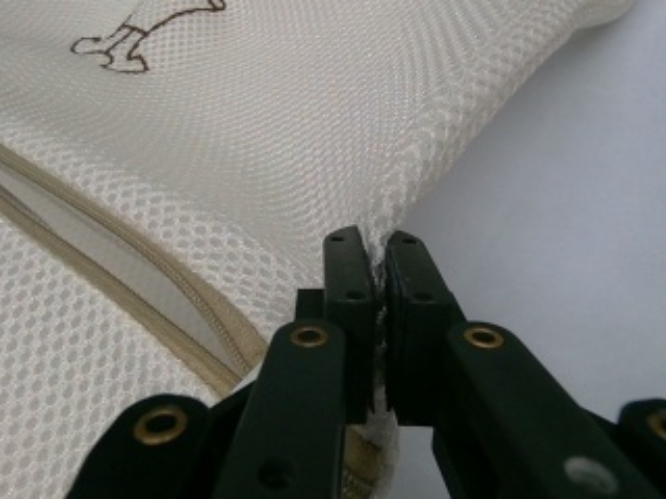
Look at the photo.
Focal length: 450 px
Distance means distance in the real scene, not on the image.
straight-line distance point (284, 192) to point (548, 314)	9.4 cm
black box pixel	not found
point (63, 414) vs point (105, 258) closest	point (63, 414)
